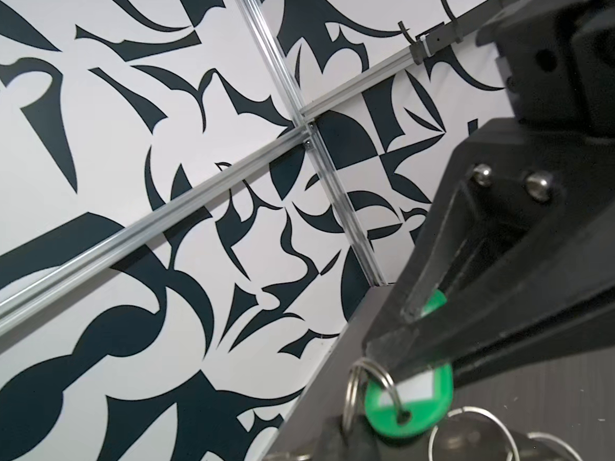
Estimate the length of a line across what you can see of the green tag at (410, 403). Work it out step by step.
Physical span ≈ 2.1 cm
Edges: (365, 414), (453, 394)
Span in the image = √((453 - 365)² + (414 - 394)²) = 90 px
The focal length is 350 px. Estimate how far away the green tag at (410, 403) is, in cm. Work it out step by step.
Distance from the camera = focal length × physical span / span in the image = 350 × 2.1 / 90 = 8.2 cm
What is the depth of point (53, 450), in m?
0.437
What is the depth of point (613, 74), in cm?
7.3
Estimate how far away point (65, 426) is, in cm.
44.9
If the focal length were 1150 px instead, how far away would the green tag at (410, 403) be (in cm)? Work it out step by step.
Distance from the camera = focal length × physical span / span in the image = 1150 × 2.1 / 90 = 26.8 cm
